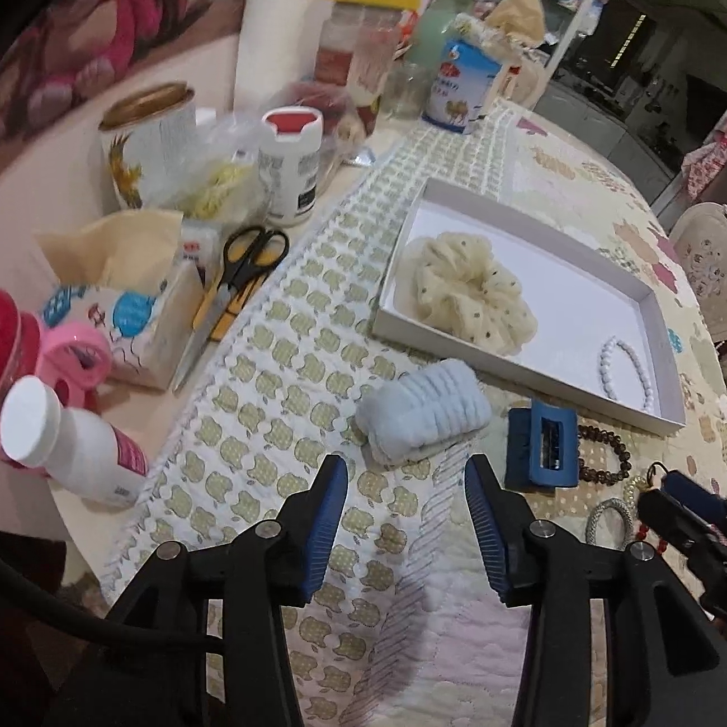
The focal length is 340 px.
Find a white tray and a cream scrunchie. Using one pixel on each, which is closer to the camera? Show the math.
White tray: at (582, 298), depth ≈ 35.3 cm
Cream scrunchie: at (467, 296), depth ≈ 25.7 cm
Compare the depths: 25.7 < 35.3
Closer: cream scrunchie
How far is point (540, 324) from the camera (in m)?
0.311
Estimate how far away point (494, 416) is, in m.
0.256
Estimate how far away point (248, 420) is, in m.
0.206
